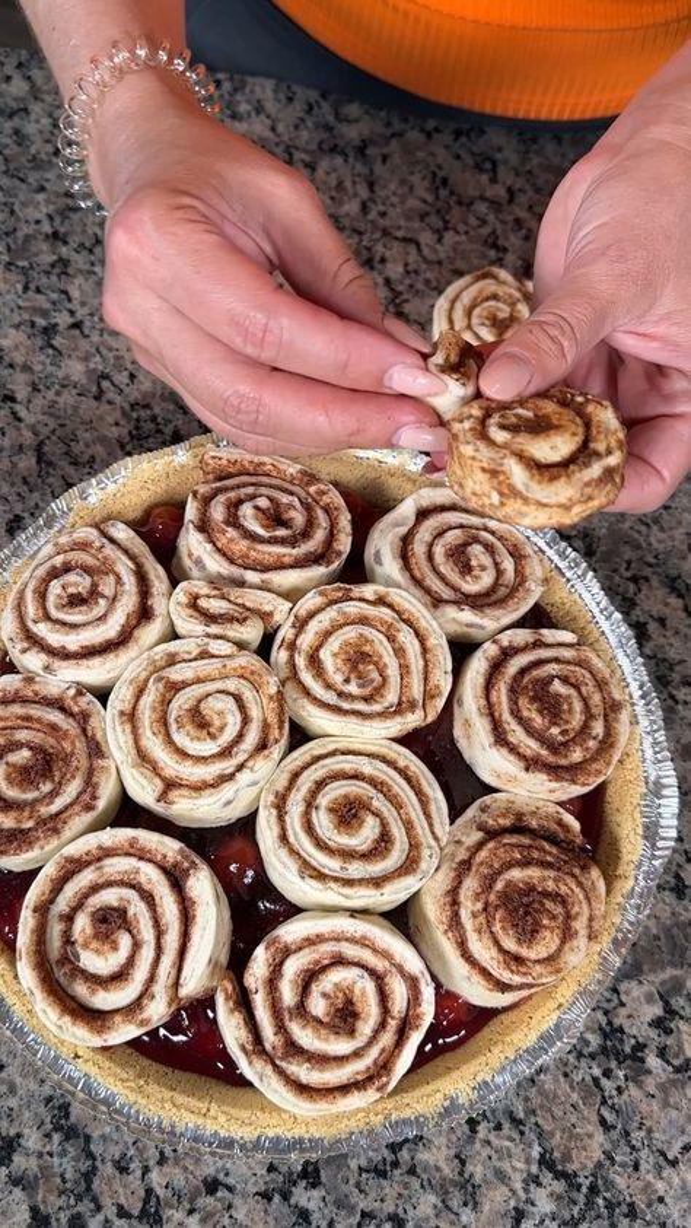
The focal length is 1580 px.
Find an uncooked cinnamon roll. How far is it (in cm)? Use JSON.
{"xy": [120, 935], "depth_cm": 47.8}
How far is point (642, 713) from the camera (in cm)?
54.5
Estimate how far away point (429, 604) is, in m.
0.539
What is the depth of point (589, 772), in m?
0.514
